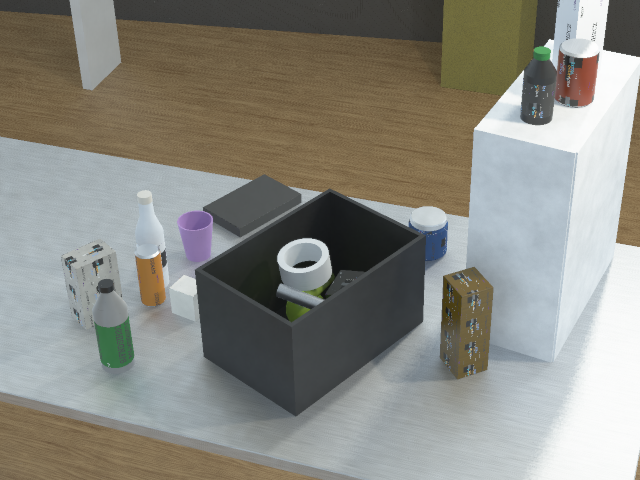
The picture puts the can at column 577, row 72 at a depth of 222cm.
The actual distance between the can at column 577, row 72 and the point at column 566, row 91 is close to 5cm.
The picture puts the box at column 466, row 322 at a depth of 231cm.
